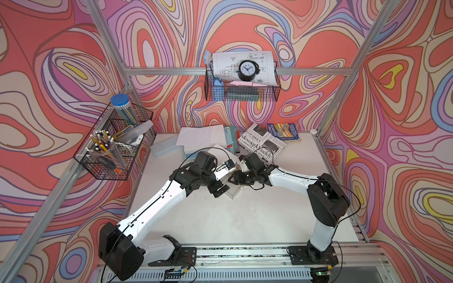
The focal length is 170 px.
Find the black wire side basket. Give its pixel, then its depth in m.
(109, 151), 0.626 m
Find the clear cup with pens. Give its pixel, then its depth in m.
(101, 145), 0.571 m
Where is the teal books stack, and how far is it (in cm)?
(232, 141), 111.6 cm
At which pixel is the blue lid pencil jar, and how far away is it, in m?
(120, 101), 0.703 m
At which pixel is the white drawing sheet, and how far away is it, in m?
(225, 64), 0.853 m
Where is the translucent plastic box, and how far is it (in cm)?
(164, 144), 116.1 cm
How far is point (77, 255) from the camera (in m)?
0.64
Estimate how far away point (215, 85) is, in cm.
80.2
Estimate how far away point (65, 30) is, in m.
0.60
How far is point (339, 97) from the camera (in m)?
1.03
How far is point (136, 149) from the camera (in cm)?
73.2
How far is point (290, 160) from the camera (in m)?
1.08
